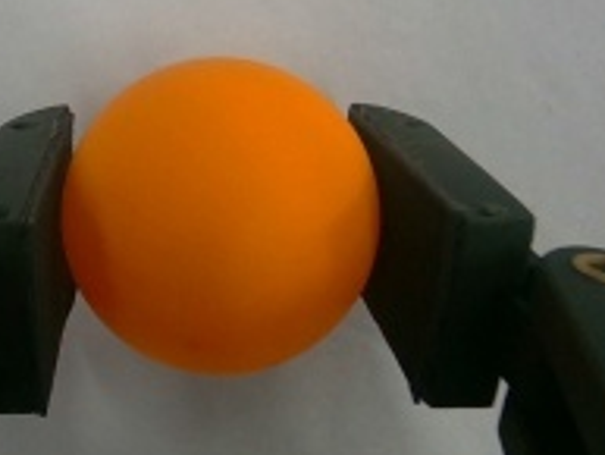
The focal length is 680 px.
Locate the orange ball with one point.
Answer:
[217, 236]

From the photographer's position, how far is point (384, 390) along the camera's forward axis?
12.1 centimetres

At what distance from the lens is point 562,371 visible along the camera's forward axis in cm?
7.1

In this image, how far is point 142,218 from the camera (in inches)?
3.14

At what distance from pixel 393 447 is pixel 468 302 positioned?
0.051 m

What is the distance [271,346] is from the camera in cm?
8.5

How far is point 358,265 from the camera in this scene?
8.9 centimetres

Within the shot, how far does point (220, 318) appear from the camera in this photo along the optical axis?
82mm

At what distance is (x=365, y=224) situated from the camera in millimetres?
90

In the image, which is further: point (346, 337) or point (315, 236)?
point (346, 337)

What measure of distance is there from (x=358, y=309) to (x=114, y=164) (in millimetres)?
54

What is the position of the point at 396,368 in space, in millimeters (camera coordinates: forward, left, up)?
(121, -15, -23)

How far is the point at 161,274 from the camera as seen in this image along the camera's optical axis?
0.080 m

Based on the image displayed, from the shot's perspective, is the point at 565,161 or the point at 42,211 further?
the point at 565,161

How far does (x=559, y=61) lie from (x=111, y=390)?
92mm

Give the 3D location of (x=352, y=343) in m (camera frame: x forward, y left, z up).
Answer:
(0.119, -0.008, -0.019)

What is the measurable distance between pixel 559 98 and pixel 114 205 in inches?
3.10
